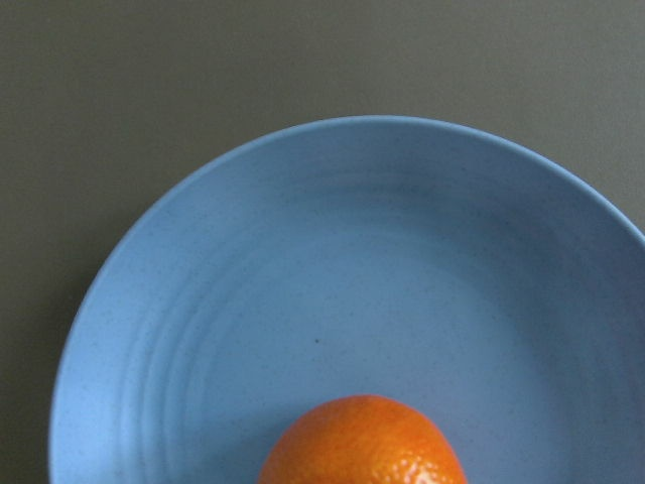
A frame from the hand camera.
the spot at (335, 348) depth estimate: 184 mm
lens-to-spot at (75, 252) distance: 203 mm
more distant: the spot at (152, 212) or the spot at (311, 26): the spot at (311, 26)
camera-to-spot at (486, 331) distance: 180 mm
